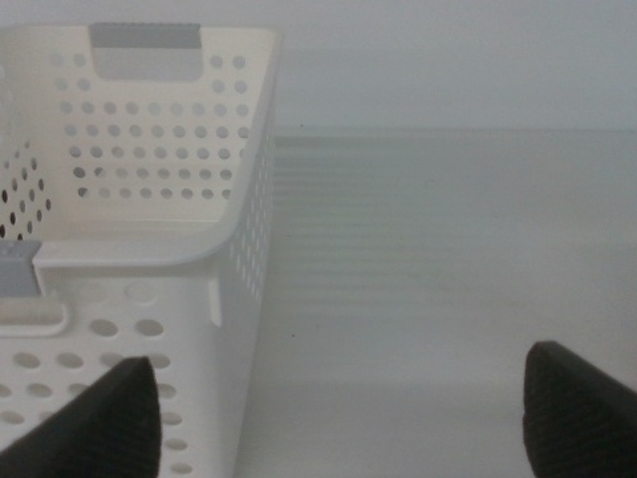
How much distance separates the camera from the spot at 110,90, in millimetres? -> 420 millimetres
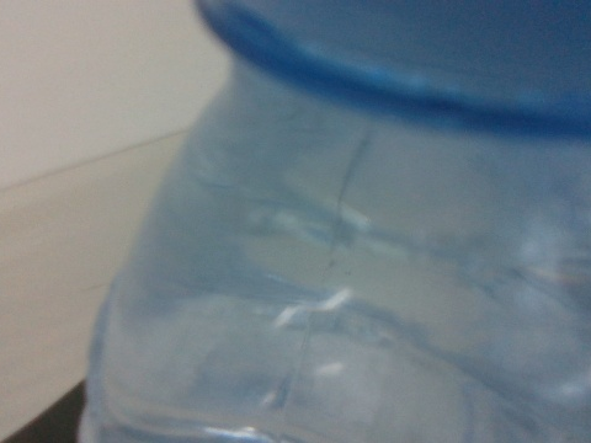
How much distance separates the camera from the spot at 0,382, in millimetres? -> 328 millimetres
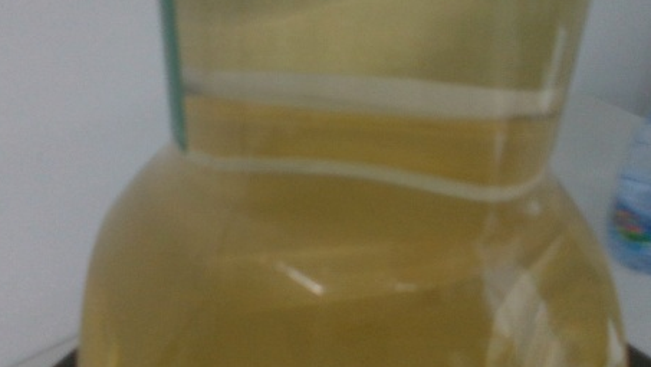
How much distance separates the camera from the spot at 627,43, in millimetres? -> 797 millimetres
